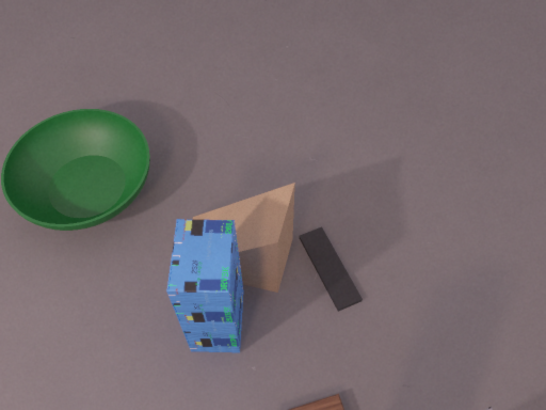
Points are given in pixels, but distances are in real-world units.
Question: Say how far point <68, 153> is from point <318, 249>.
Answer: Approximately 0.26m.

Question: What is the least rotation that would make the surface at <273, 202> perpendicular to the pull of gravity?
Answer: Approximately 43°.

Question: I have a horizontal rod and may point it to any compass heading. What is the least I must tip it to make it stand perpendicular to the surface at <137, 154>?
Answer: Approximately 41°.

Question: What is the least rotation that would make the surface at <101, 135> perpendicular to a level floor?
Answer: Approximately 45°.

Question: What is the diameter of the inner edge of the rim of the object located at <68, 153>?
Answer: Approximately 0.12m.

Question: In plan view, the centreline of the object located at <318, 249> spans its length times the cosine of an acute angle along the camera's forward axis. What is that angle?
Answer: Approximately 23°.

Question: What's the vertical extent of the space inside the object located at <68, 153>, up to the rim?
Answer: Approximately 0.03m.

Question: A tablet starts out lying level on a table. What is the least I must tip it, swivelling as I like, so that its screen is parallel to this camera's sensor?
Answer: Approximately 33°.

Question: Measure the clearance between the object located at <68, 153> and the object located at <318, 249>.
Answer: Approximately 0.14m.

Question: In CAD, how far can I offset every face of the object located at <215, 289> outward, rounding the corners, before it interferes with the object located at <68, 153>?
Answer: Approximately 0.09m.

